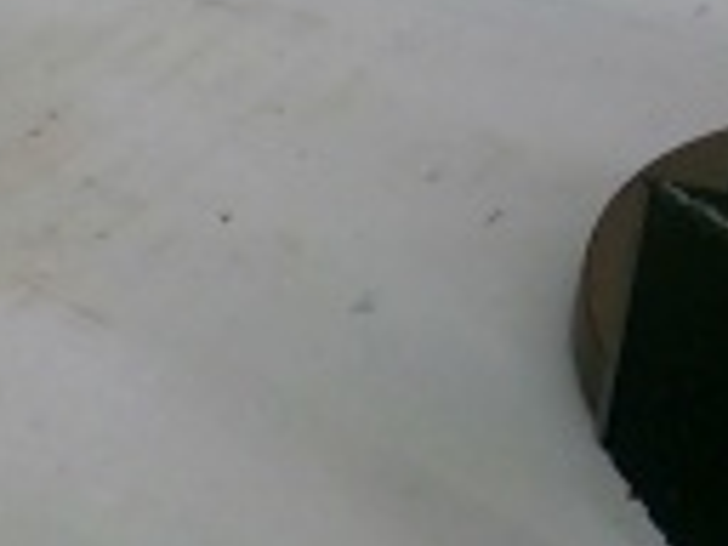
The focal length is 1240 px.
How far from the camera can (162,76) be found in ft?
0.815

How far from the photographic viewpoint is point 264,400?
0.586 feet

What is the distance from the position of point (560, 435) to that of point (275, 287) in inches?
1.95

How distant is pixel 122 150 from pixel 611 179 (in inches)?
3.36

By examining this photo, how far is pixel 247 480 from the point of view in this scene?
166mm

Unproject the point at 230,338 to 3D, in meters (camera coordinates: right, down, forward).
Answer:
(-0.021, 0.010, 0.188)

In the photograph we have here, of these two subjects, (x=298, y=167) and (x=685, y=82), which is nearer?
(x=298, y=167)

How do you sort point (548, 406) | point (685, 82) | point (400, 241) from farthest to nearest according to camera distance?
point (685, 82) > point (400, 241) > point (548, 406)

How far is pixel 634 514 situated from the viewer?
6.57 inches

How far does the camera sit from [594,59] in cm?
25.9

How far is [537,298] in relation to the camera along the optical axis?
199 mm

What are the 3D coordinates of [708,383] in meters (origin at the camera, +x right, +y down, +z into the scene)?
(0.025, 0.009, 0.102)

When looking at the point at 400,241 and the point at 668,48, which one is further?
the point at 668,48

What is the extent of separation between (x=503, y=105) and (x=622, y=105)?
2.1 cm

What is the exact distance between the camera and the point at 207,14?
10.65 inches

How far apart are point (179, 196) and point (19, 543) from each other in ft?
0.262

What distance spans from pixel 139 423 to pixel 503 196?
0.080m

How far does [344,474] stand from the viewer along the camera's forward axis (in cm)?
16.8

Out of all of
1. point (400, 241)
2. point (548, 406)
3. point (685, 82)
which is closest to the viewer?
point (548, 406)

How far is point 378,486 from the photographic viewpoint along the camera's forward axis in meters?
0.167

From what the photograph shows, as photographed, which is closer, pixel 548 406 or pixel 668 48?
pixel 548 406

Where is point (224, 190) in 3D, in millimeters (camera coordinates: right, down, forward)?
(-25, -14, 219)

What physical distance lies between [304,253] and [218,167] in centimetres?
2.9
